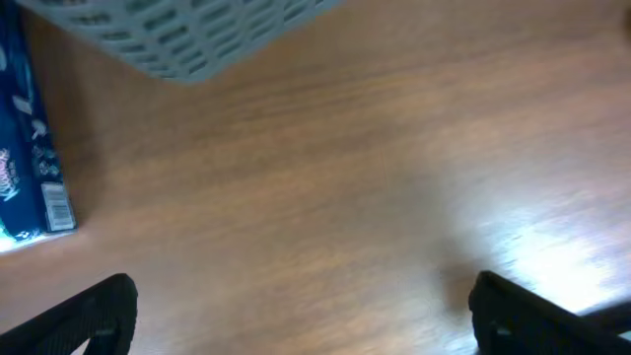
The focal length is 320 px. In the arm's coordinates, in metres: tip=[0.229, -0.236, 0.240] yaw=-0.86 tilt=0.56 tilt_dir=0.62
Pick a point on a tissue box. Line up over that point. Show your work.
Tissue box: pixel (35, 210)
Where the gripper would land: (302, 233)
Error right in the image ≈ -0.241 m
Error up in the image ≈ 0.021 m
Image right, in the arm's axes = (cos(yaw), sin(yaw)) = (cos(-0.86), sin(-0.86)) = (0.652, -0.758)
Image up, in the arm's axes = (-sin(yaw), cos(yaw)) = (0.758, 0.652)
Move = error right × image right + error up × image up = -0.241 × (0.652, -0.758) + 0.021 × (0.758, 0.652) = (-0.141, 0.196) m
Goal = tip + move = (0.229, -0.236) + (-0.141, 0.196) = (0.088, -0.040) m
Length of the move = √((-0.141)² + 0.196²) = 0.241 m
Lined up to begin with (within 0.02 m)? 0.241 ≥ 0.02, so no
